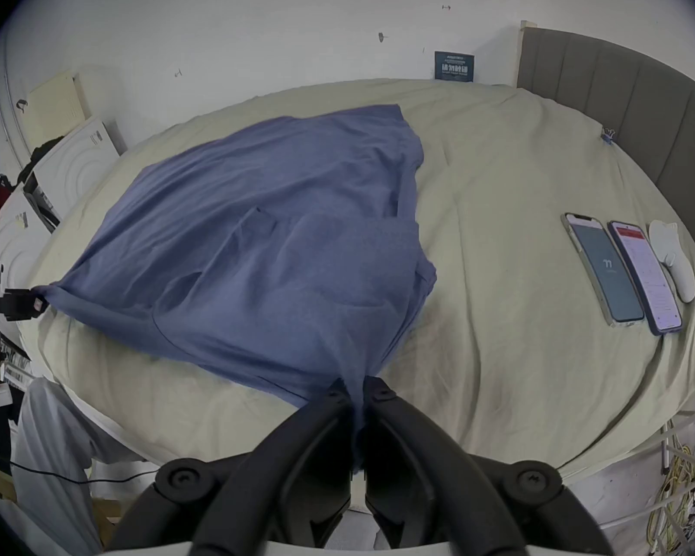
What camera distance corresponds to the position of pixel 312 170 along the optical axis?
0.925 ft

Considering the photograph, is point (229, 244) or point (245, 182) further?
point (245, 182)

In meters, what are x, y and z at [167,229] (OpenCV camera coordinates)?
(-0.239, -0.063, 0.266)

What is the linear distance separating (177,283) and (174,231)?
90 millimetres

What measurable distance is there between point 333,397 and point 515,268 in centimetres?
18.4

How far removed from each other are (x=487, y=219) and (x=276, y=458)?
0.820 feet

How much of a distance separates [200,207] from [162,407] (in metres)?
0.237

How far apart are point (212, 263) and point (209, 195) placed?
0.462ft

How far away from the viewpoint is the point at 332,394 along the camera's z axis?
94 mm

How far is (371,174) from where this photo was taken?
0.264 m

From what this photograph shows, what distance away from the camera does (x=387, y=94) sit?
0.517 m

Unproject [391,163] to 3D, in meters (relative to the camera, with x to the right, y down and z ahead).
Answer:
(0.052, -0.140, 0.275)

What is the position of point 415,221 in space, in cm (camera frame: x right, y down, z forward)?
(6.3, -5.4, 22.1)

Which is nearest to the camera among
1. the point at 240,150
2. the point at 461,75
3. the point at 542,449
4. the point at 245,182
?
the point at 542,449

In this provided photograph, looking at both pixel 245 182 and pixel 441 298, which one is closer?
pixel 441 298

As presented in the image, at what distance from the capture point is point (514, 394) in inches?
4.97

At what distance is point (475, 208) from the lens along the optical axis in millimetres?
225

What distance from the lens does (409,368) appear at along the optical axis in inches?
5.92

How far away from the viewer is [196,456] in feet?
0.418

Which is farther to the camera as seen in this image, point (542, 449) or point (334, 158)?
point (334, 158)

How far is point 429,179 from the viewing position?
0.260 metres

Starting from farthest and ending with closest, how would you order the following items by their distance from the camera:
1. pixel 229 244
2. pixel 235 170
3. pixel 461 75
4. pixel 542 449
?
pixel 461 75
pixel 235 170
pixel 229 244
pixel 542 449

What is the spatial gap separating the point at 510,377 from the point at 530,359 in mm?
23
